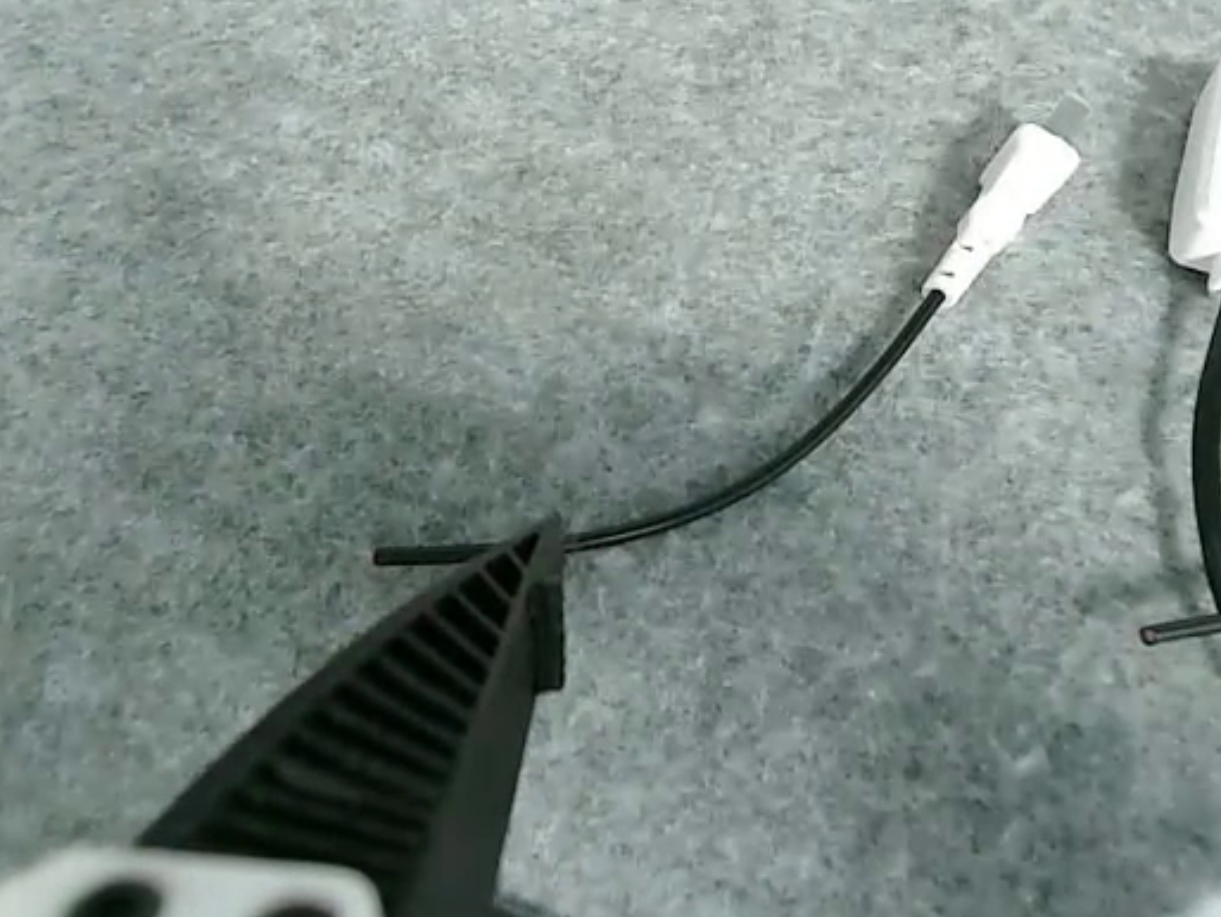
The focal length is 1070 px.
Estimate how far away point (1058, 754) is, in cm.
18.9
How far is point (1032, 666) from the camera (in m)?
0.195
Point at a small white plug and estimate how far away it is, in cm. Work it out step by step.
Pixel: (1036, 162)
Edges: (983, 176), (1028, 218)
Span in pixels = sqrt((1028 - 983)**2 + (218 - 176)**2) = 62 px
Actual span ~ 1.3 cm
Distance = focal length * actual span / span in pixels = 1070 * 1.3 / 62 = 22.4 cm
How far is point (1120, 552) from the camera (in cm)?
20.5
